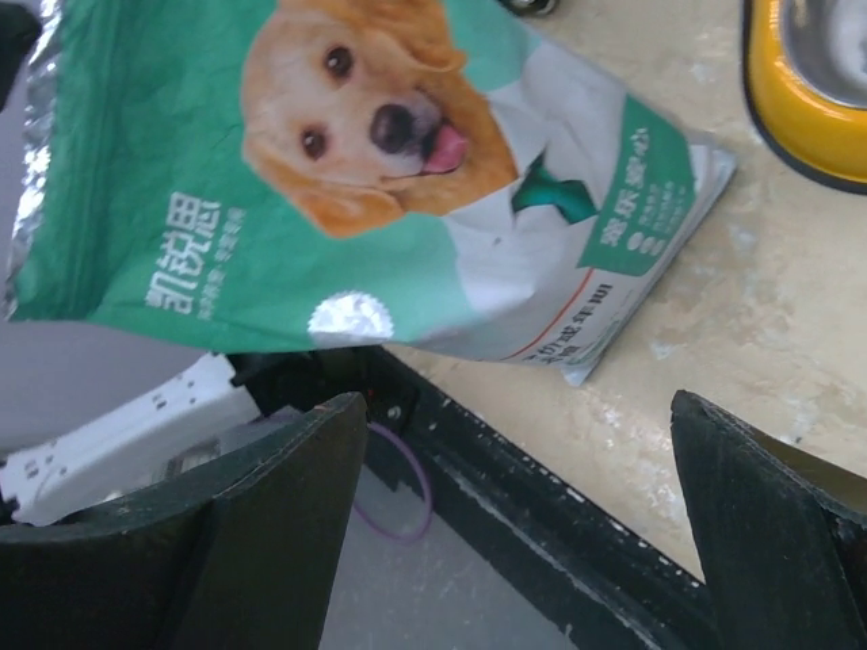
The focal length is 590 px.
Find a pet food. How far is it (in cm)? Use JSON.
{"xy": [335, 172], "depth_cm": 26.6}
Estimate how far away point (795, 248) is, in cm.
39.8
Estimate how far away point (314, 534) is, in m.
0.11
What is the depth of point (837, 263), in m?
0.38
